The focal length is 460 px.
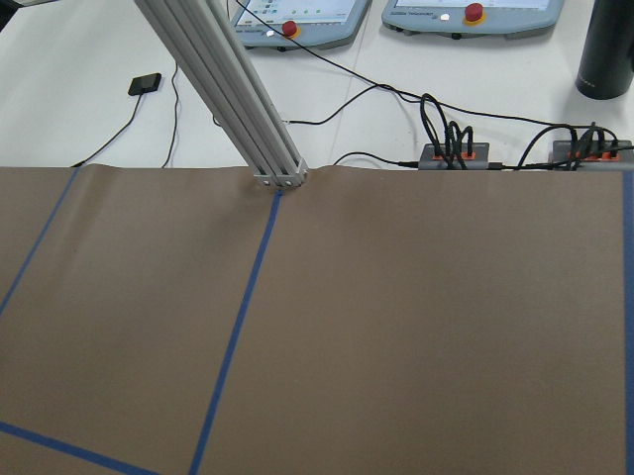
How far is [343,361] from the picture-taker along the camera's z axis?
1.584 ft

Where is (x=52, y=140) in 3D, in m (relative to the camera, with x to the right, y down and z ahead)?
(-0.599, -0.217, 1.031)

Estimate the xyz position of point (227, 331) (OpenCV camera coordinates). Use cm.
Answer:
(-10.7, 11.3, 54.2)

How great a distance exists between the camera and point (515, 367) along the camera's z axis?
16.92 inches

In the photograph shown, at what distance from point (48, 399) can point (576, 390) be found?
0.598 m

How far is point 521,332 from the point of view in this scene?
1.454ft

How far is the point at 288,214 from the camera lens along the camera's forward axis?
1.949ft

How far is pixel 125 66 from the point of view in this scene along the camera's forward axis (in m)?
1.082

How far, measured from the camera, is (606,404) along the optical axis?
394 mm

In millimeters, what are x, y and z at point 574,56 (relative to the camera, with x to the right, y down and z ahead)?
(394, -275, 699)

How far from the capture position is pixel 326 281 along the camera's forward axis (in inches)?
20.94

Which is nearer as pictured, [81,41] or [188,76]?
[188,76]

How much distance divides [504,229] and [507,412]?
189mm

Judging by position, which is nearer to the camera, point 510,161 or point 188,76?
point 188,76

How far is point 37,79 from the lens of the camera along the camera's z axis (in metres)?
1.183

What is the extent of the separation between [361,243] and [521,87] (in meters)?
0.390

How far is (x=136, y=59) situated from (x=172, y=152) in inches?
14.01

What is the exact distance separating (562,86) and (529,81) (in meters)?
0.047

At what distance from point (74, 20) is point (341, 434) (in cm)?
135.3

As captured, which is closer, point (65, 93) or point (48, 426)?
point (48, 426)

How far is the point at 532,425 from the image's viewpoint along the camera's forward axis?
40.4 cm

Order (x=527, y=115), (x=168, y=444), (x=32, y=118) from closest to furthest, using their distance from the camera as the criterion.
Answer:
(x=168, y=444)
(x=527, y=115)
(x=32, y=118)

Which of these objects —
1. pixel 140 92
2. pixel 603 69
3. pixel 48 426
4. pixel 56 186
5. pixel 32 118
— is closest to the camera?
pixel 48 426
